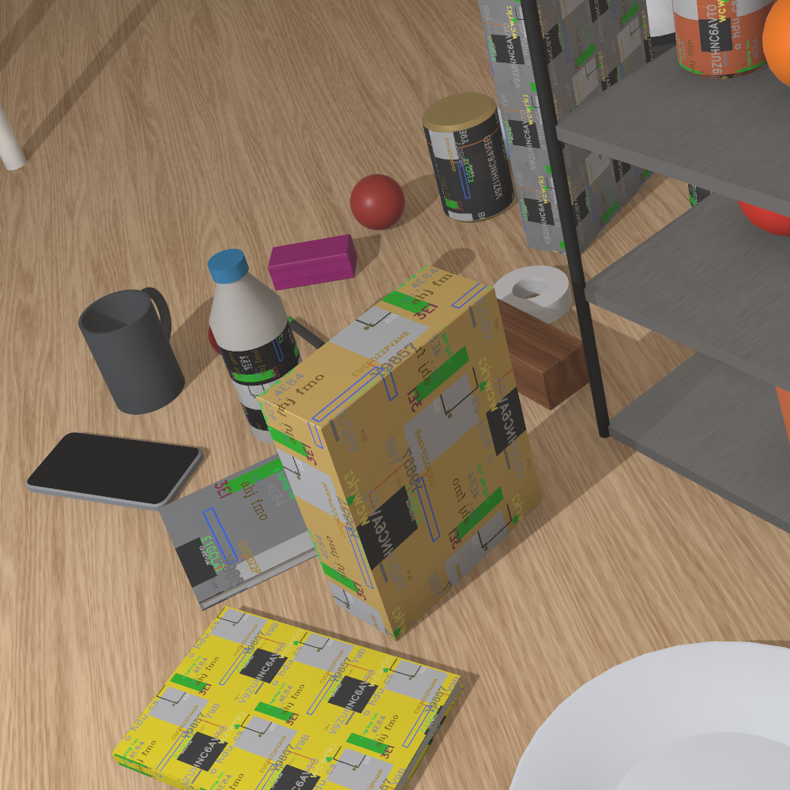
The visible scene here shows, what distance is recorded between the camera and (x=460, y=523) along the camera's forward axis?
90.6 cm

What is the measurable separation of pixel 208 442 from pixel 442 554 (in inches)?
11.91

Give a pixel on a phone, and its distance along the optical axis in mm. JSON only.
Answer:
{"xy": [115, 471], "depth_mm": 1109}

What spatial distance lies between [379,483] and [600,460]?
23.1 cm

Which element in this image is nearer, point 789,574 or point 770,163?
point 770,163

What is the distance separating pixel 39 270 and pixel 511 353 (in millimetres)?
633

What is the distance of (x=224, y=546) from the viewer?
1.001 meters

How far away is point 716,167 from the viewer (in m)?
0.760

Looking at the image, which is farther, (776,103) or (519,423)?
(519,423)

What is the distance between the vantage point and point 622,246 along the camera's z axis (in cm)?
120.7

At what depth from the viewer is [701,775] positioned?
0.758m

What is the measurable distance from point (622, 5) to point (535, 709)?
0.662m

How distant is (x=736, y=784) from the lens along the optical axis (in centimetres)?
74.8

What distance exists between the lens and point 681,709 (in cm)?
78.9

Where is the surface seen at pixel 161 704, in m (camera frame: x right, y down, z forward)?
(-0.160, 0.212, 0.888)

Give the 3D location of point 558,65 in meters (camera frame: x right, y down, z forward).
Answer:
(0.140, -0.282, 1.109)

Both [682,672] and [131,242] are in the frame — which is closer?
[682,672]

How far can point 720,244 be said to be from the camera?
0.927 m
